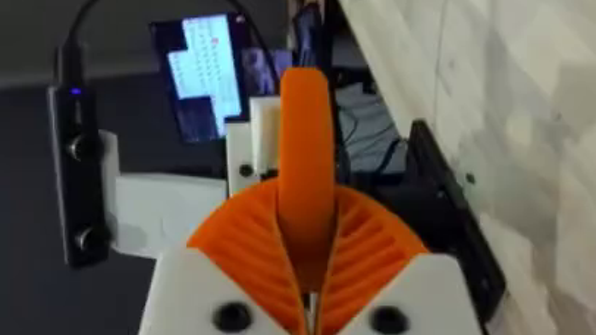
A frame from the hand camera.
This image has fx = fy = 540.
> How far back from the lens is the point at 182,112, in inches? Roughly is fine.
88 inches
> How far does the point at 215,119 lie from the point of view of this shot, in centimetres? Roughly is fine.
225 centimetres
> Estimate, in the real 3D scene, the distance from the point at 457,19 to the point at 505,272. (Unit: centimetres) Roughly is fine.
21 centimetres
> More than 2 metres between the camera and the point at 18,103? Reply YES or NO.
YES
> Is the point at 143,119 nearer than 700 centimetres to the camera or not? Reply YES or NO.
YES
